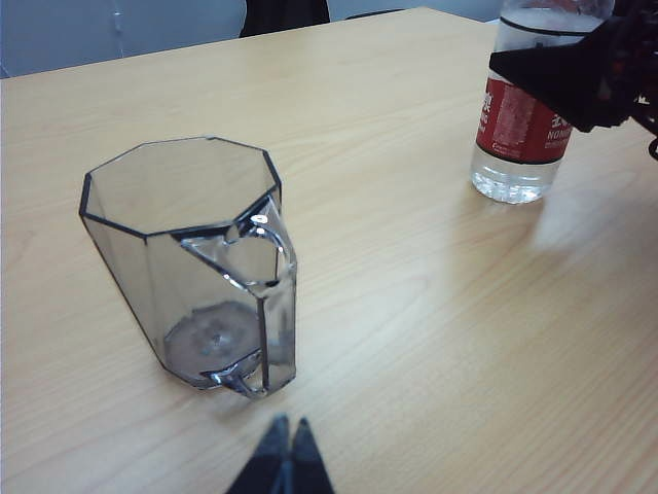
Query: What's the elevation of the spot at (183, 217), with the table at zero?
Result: ~6.7cm.
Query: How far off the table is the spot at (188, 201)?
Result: ~7.5cm.
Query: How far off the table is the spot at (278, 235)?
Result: ~9.7cm.
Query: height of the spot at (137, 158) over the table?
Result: ~10.1cm.
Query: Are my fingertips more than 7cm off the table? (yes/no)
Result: Yes.
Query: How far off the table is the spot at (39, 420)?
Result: ~0.0cm.
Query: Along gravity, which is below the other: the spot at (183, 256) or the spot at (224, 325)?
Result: The spot at (224, 325).
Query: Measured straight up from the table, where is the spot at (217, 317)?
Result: ~5.4cm.
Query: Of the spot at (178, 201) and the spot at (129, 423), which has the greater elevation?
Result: The spot at (178, 201).
